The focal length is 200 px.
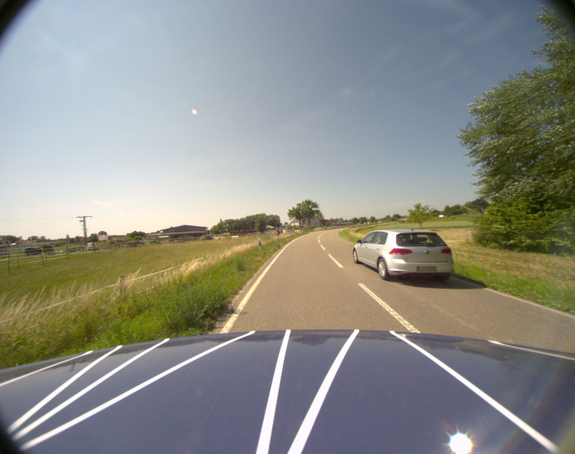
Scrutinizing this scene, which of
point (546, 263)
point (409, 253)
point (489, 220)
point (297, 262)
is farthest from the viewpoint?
point (489, 220)

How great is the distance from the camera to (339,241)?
21939mm

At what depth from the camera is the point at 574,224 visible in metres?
9.74

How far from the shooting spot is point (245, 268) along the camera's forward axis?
7336mm

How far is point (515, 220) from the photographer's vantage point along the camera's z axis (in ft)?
42.9

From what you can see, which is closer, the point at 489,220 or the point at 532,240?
the point at 532,240

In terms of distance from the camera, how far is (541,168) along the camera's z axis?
36.4 ft

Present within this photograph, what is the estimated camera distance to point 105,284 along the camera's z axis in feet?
37.7

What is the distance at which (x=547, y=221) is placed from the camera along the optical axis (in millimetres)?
10966

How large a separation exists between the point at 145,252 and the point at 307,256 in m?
34.9

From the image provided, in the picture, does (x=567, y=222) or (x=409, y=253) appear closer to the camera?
(x=409, y=253)

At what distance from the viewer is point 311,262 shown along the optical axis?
9.28 m

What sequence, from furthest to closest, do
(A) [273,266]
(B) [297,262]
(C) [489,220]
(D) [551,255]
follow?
(C) [489,220]
(D) [551,255]
(B) [297,262]
(A) [273,266]

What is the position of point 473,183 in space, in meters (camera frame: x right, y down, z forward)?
(14.27, -3.51, 15.56)

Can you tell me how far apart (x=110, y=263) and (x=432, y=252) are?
29.2 meters

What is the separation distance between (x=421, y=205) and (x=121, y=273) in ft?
175

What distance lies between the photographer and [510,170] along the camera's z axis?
44.8 feet

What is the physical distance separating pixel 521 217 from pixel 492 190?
2981 millimetres

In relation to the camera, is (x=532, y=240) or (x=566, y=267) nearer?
(x=566, y=267)

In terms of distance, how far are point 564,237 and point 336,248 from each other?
43.3 ft

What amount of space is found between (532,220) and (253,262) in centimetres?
1701

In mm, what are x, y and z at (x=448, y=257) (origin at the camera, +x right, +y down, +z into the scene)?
(2713, 477, 3432)

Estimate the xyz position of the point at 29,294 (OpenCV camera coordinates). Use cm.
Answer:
(-1394, 353, 1086)
